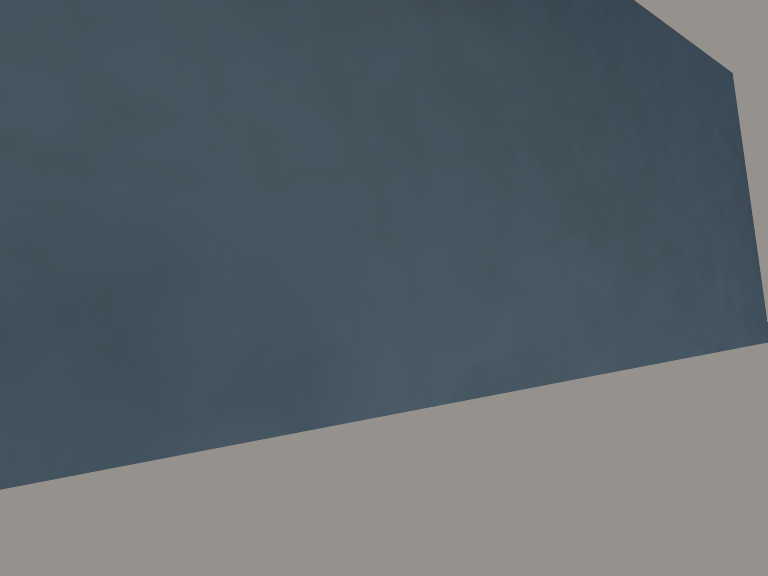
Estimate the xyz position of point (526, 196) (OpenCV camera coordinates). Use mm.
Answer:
(750, -482, 1999)

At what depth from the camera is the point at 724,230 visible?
130.25 inches

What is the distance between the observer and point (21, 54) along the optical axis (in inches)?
39.65

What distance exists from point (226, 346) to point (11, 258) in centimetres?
56.4

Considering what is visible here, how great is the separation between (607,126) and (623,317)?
1250 millimetres

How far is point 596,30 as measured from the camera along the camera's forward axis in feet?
8.360

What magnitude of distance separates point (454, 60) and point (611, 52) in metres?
1.554

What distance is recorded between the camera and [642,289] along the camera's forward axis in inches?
98.50

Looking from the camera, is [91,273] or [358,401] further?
[358,401]

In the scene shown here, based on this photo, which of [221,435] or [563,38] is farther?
[563,38]

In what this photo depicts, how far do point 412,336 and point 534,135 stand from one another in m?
1.370

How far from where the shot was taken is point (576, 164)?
7.430 feet

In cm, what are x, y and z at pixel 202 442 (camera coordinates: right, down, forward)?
(-53.8, 45.8, 112.6)

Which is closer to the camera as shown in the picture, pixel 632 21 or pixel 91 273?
pixel 91 273

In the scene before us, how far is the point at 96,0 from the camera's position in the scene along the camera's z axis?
1.106 m

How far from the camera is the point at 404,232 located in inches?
62.09

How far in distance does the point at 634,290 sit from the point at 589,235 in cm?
54.9

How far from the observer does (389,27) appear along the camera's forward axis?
1650 millimetres

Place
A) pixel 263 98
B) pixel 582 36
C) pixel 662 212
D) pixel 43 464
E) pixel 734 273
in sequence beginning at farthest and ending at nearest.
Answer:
pixel 734 273 → pixel 662 212 → pixel 582 36 → pixel 263 98 → pixel 43 464

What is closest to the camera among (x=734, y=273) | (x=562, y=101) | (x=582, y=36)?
(x=562, y=101)

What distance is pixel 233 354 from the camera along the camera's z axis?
3.919ft

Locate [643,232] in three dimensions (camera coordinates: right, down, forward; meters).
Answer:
(1.768, -0.378, 2.587)

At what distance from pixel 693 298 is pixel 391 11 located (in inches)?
114.25
